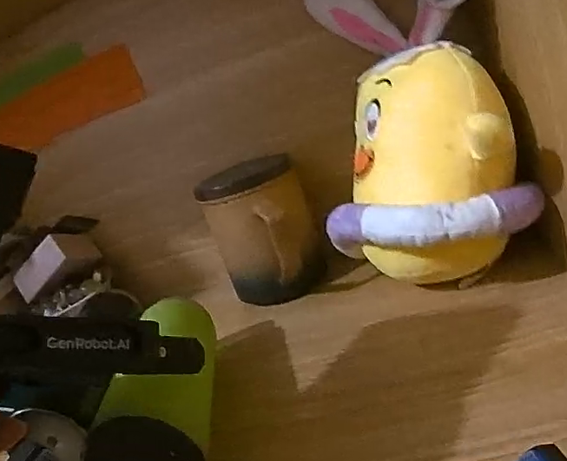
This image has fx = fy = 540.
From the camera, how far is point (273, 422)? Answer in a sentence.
The scene depth at point (273, 422) is 0.307 meters.
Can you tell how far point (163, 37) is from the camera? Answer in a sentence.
The camera sees point (163, 37) at a depth of 0.496 meters.
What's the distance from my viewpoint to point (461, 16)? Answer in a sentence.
The estimated depth of point (461, 16) from the camera is 0.409 meters.
